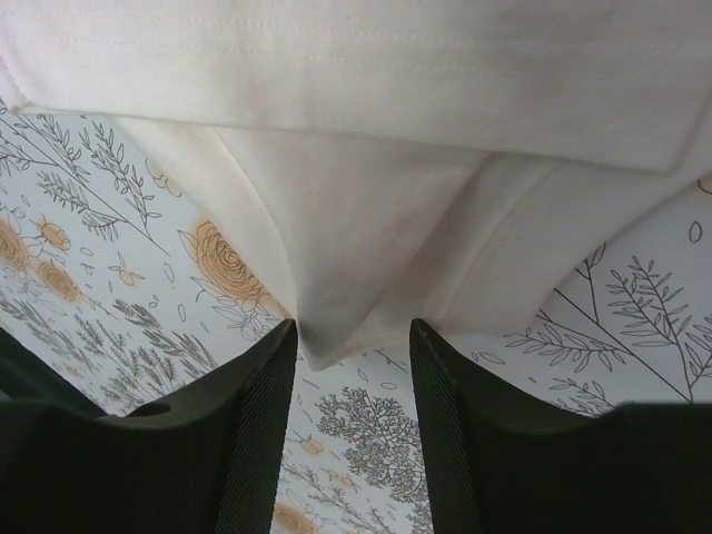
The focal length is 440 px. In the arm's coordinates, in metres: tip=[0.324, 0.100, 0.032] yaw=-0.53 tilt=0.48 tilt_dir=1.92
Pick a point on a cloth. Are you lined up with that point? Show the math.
Cloth: pixel (352, 128)
Going straight down, the gripper lands at: (354, 324)
Error right in the image ~ 0.001 m
Error up in the image ~ 0.067 m
Image right, in the arm's axes = (cos(yaw), sin(yaw)) = (cos(-0.53), sin(-0.53)) = (0.863, -0.506)
Image up, in the arm's axes = (-sin(yaw), cos(yaw)) = (0.506, 0.863)
Move = error right * image right + error up * image up = 0.001 * (0.863, -0.506) + 0.067 * (0.506, 0.863) = (0.035, 0.057) m
Target = tip + move = (0.324, 0.100) + (0.035, 0.057) = (0.359, 0.157) m
Length of the move = sqrt(0.035**2 + 0.057**2) = 0.067 m
Lined up (within 0.02 m)? 0.067 >= 0.02, so no
